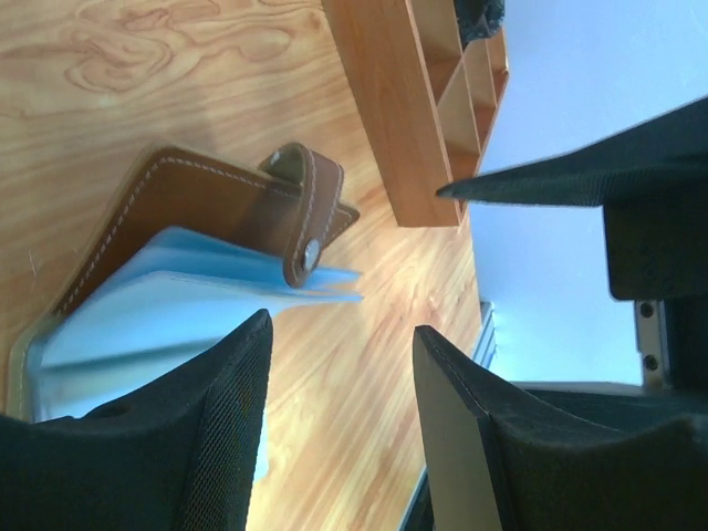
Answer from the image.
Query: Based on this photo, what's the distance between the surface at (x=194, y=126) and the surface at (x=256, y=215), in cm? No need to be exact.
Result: Roughly 8 centimeters.
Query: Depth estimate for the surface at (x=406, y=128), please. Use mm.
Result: Roughly 311 millimeters.
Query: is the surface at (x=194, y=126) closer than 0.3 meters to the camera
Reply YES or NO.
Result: YES.
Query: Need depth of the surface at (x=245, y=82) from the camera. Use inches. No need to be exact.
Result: Roughly 9 inches.
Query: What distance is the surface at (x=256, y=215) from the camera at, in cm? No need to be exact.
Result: Roughly 13 centimeters.
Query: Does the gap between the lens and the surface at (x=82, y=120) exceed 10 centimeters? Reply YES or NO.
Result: YES.
